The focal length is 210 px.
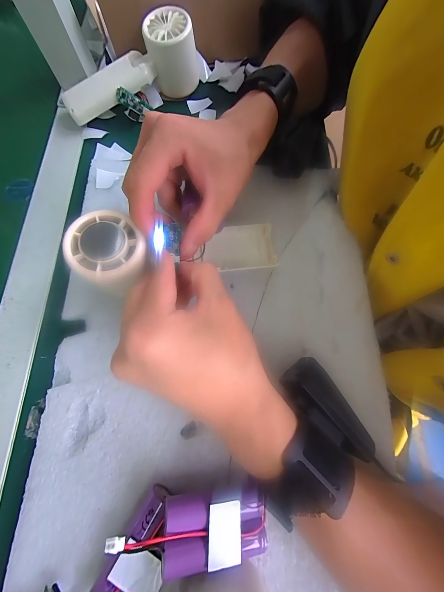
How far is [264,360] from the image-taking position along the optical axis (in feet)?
0.605

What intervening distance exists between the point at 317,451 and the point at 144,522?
0.123 m

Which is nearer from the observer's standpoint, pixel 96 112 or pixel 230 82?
pixel 96 112

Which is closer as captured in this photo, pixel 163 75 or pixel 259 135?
pixel 259 135

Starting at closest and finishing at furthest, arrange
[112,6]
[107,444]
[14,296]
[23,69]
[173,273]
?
[173,273] < [107,444] < [14,296] < [112,6] < [23,69]

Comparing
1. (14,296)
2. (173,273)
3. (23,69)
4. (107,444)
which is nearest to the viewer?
(173,273)

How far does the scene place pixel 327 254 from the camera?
215 mm

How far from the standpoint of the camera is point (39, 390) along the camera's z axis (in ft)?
0.603

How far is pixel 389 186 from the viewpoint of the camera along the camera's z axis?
0.208 metres

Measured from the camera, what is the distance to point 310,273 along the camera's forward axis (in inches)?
8.20

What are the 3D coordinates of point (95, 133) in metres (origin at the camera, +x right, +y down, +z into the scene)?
(-0.153, -0.196, 0.259)

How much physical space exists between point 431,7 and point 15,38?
0.587m

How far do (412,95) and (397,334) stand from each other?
0.669 ft

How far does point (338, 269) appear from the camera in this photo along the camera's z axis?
0.206 metres

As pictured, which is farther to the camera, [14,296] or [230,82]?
[230,82]

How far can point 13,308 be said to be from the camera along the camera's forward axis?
0.658 ft

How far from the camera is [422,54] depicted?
154mm

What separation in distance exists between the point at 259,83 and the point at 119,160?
0.162m

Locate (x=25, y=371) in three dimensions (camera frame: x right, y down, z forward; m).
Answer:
(-0.171, 0.066, 0.186)

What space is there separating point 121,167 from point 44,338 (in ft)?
0.631

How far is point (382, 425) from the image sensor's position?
0.177 metres

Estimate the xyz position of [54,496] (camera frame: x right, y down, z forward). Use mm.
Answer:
(-120, 144, 154)

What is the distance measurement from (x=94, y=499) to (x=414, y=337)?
0.303m
